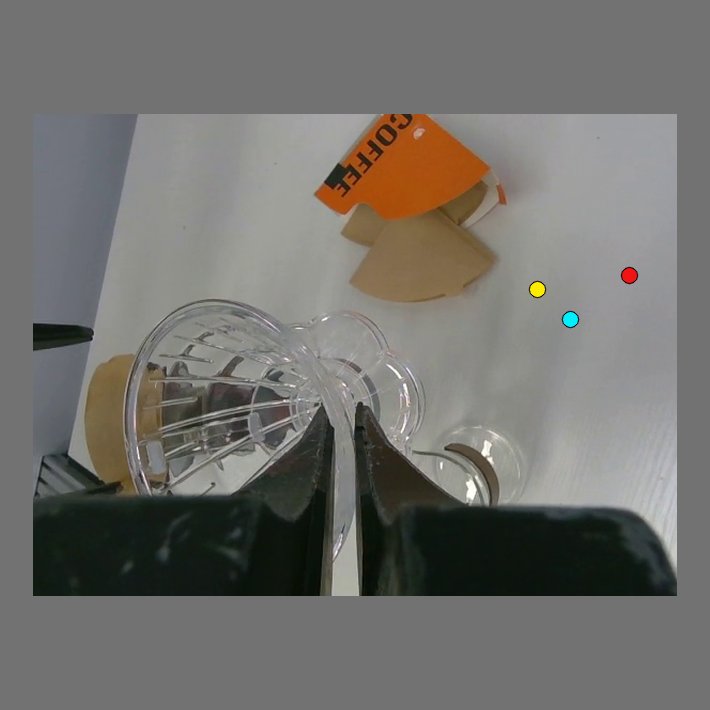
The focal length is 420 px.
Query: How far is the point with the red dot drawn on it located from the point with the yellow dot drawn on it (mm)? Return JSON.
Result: {"answer_mm": 72}
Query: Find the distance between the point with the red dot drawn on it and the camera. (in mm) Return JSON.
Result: {"answer_mm": 344}
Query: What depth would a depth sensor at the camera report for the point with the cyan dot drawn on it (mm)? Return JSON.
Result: {"answer_mm": 363}
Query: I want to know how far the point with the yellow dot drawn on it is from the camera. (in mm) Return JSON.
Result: {"answer_mm": 378}
